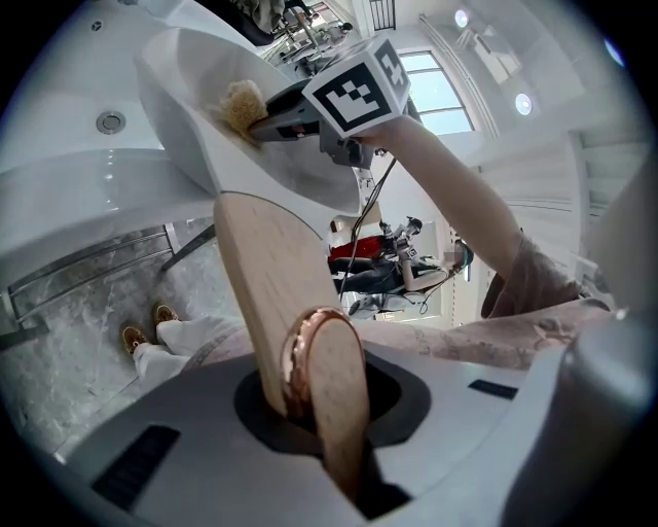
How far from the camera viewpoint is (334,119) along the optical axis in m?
0.115

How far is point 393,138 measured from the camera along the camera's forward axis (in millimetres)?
141

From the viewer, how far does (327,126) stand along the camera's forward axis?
129 millimetres

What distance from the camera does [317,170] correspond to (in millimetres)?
245

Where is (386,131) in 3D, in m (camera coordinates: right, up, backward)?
(0.064, 0.147, -0.137)

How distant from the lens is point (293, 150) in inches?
9.53

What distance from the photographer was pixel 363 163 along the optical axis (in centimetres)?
19.7

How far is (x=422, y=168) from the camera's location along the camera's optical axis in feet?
0.499

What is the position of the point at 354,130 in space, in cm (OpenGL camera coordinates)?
(2.5, 12.9, -12.3)

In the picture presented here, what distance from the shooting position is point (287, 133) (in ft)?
0.511

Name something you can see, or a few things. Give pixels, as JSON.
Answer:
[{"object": "wooden handle", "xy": [270, 277]}]
